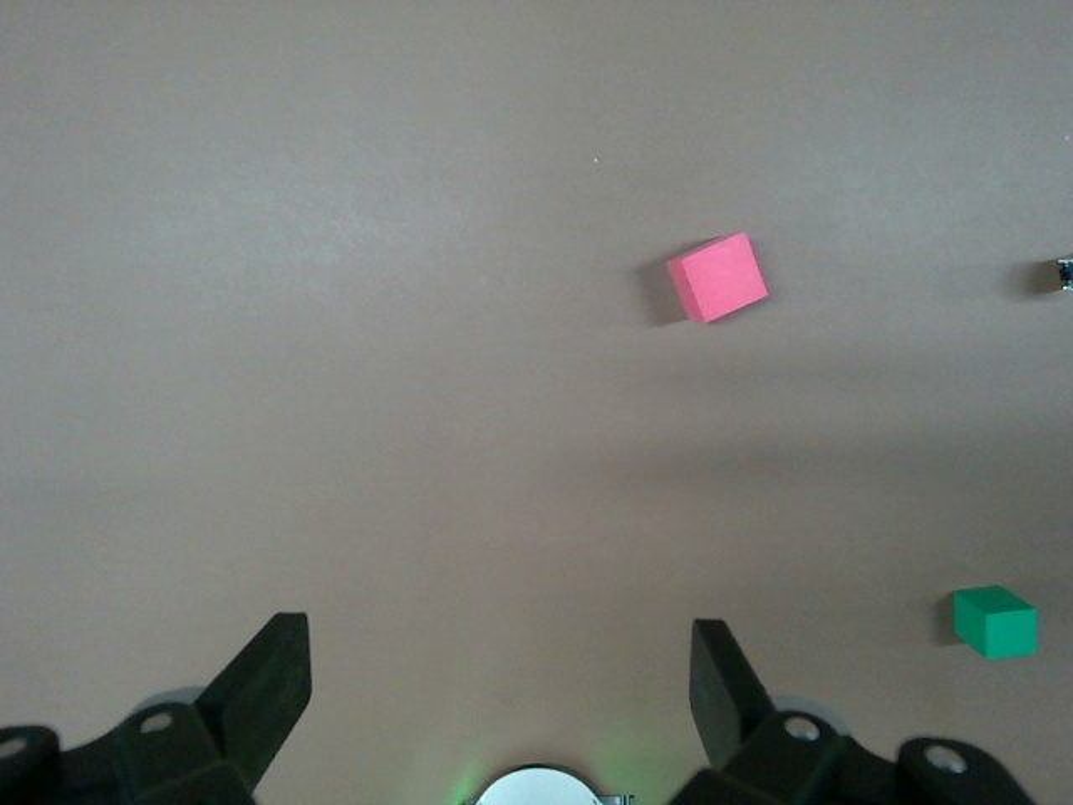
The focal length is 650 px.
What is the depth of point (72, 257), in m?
0.601
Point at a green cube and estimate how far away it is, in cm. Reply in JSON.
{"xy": [993, 619], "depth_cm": 63.2}
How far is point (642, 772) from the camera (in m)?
0.712
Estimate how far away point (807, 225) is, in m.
0.603
